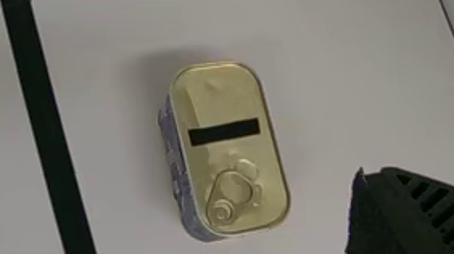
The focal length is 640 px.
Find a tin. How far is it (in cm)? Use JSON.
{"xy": [229, 156], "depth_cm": 36.1}
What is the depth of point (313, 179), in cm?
41.9
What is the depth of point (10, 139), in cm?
38.0
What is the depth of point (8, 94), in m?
0.386
